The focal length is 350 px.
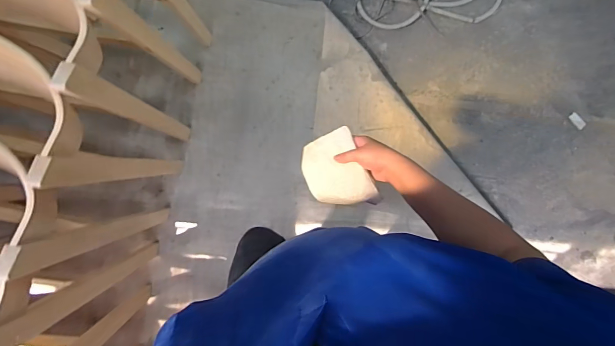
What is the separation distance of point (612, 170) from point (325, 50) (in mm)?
1370

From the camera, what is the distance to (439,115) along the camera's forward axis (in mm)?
1464

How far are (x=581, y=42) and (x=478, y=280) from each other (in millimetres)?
1845

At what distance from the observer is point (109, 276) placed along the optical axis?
1.122m

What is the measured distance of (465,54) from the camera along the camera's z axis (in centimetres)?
147.4

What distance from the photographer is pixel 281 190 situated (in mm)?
1434

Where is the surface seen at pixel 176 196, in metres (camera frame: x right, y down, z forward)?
(-0.523, 0.096, 1.463)

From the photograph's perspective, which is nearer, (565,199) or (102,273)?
(102,273)

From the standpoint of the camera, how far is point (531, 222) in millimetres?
1381

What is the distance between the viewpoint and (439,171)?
54.25 inches

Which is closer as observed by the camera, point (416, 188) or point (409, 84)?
point (416, 188)

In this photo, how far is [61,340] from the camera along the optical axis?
3.347 feet

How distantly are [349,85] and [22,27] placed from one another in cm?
107.3

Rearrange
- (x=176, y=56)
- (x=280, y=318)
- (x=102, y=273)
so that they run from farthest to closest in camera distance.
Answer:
(x=176, y=56), (x=102, y=273), (x=280, y=318)

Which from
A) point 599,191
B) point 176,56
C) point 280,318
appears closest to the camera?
point 280,318

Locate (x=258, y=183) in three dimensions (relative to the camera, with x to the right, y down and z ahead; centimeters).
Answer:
(-19.3, 4.1, 144.3)

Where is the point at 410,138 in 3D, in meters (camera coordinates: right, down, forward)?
(0.437, -0.148, 1.414)

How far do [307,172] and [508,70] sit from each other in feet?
4.258

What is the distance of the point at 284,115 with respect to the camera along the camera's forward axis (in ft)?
4.832

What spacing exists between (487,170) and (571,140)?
41.3 centimetres

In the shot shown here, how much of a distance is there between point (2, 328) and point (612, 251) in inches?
78.42

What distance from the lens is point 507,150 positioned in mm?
1463

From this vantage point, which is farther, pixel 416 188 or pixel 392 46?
pixel 392 46
